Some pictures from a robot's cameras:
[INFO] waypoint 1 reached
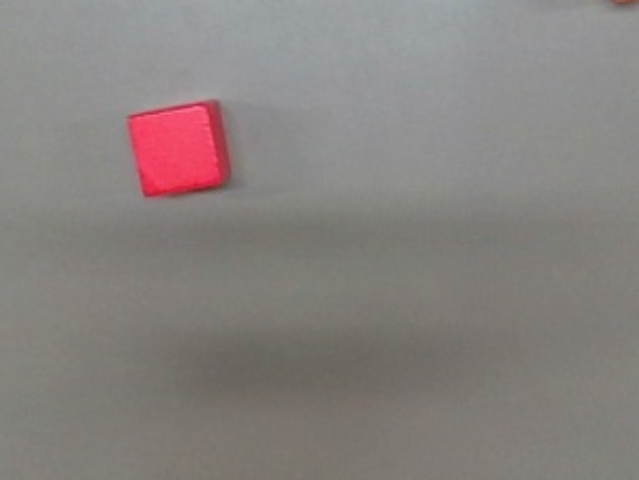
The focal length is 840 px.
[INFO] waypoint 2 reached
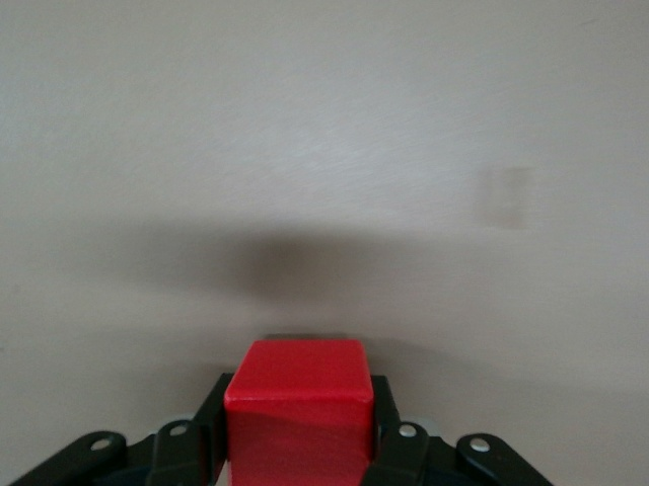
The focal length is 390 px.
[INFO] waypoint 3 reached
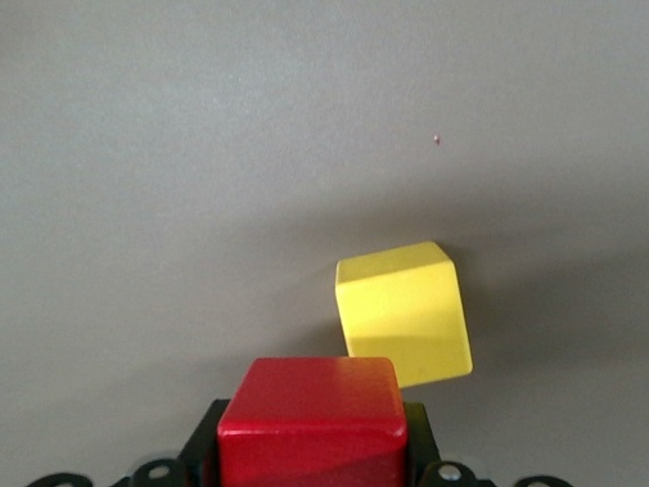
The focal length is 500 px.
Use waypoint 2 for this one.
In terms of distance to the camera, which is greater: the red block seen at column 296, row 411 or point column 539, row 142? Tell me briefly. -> Point column 539, row 142.
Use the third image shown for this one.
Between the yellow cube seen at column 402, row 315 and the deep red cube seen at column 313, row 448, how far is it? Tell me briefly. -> Roughly 8.3 cm in a straight line.
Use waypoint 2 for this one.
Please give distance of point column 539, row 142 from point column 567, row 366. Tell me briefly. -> About 10.8 cm apart.
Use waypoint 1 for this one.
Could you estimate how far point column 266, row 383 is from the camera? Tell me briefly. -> 57.1 cm or so.
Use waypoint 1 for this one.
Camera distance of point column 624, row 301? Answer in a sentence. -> I'd estimate 55.7 cm.
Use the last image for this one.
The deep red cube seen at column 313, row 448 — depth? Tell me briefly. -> 13.2 cm, roughly.
